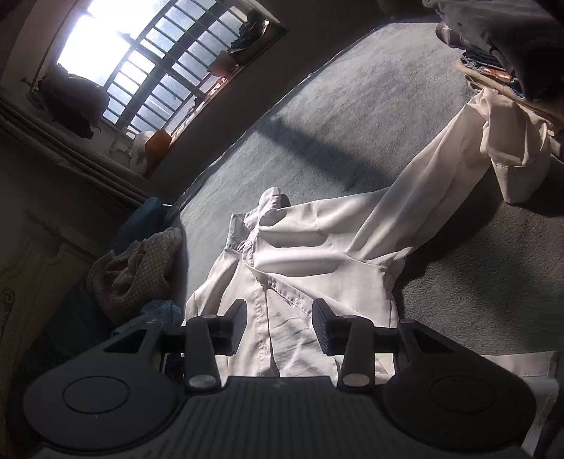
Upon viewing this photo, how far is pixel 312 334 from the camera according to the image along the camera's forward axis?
12.44 inches

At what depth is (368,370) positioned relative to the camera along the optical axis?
6.2 centimetres

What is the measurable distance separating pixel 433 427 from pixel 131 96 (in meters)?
2.490

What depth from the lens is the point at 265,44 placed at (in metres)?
1.189

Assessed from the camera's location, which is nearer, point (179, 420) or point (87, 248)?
point (179, 420)

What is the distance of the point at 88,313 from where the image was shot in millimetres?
769

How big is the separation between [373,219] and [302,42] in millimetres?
1387

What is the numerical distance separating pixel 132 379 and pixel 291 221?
0.374 metres

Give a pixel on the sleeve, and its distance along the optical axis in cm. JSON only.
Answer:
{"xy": [469, 155], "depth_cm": 23.4}

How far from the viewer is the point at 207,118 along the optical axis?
143.2 centimetres

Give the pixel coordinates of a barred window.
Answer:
(148,71)

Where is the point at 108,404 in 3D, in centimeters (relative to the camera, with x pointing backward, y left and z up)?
(-4.2, 3.9, -3.7)

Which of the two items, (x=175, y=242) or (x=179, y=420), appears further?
(x=175, y=242)

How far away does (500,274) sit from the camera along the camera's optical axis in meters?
0.188

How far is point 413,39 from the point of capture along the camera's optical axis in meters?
0.454

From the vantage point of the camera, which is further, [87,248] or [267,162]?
[87,248]

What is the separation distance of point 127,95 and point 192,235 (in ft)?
6.145

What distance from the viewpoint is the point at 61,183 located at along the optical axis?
127.1 cm

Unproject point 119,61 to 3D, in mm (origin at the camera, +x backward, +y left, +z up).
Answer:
(-1453, 1285, 1432)
